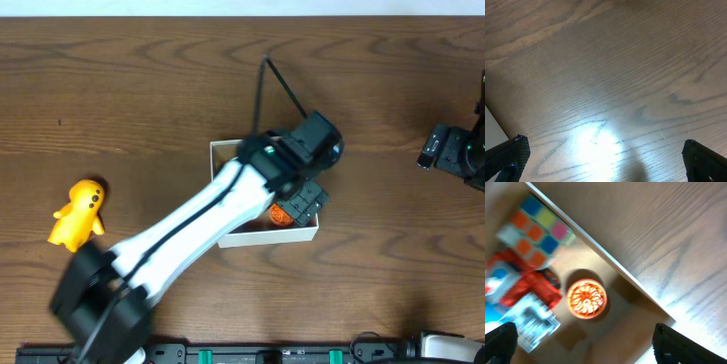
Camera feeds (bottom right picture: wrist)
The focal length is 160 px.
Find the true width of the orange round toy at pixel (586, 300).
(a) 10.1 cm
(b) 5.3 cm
b
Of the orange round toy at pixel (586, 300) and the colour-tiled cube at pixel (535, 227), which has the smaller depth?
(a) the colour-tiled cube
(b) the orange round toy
a
